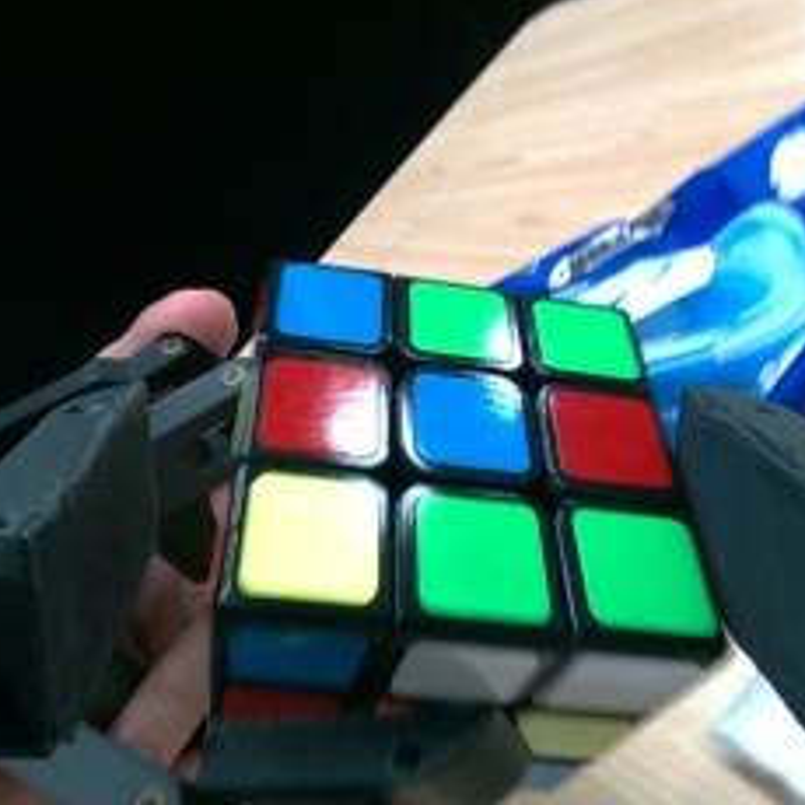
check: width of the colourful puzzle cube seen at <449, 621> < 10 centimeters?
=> yes
